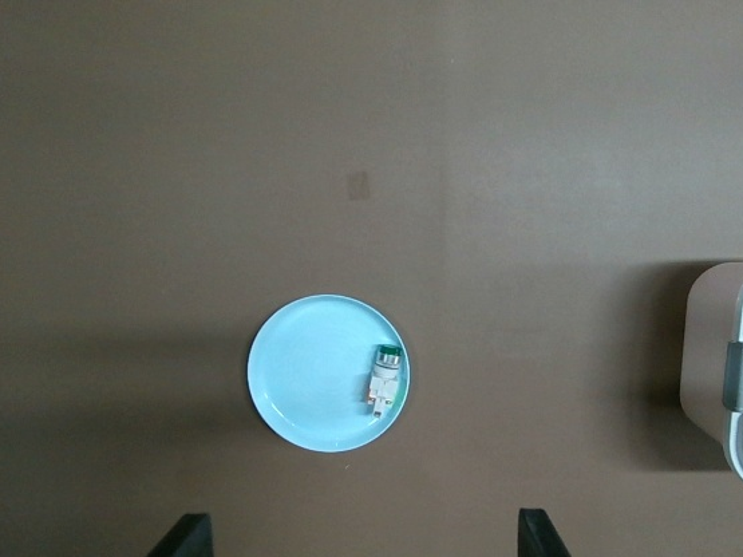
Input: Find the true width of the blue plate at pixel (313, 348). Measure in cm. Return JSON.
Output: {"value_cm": 18.4}
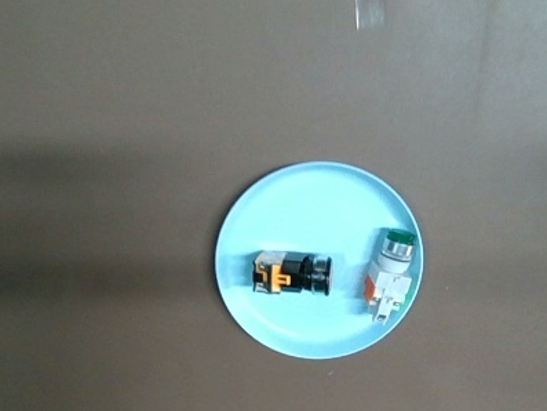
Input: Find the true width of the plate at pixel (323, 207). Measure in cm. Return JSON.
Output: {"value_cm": 18.4}
